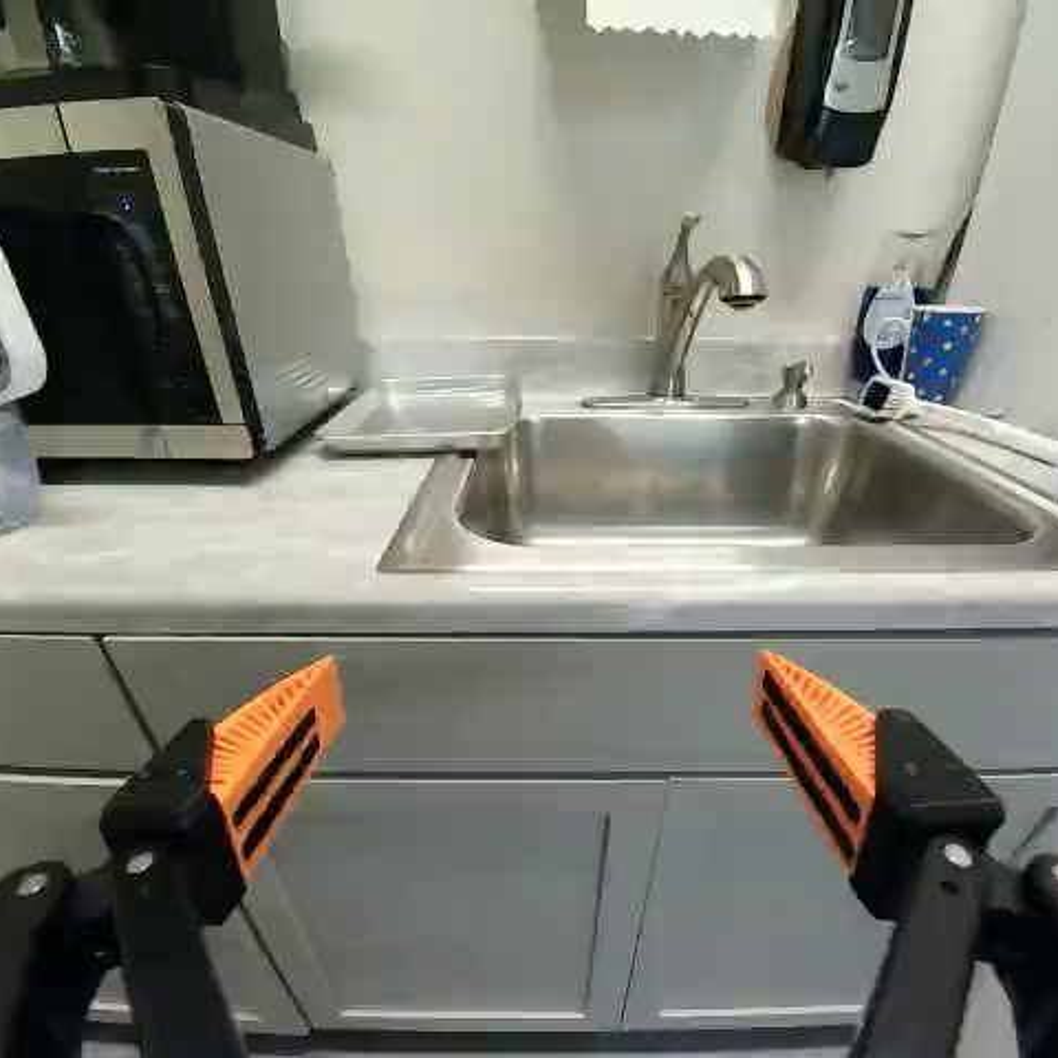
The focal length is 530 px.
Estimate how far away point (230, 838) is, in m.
0.119
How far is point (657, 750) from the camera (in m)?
0.450
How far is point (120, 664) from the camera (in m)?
0.399
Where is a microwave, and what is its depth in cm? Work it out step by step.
Position in the image: (166, 232)
Endpoints: (91, 102), (91, 457)
Size in the image = 457 - 102 = 355 px
Real size ~ 30.3 cm
Depth = focal length * real size / size in the image = 530 * 30.3 / 355 = 45.2 cm
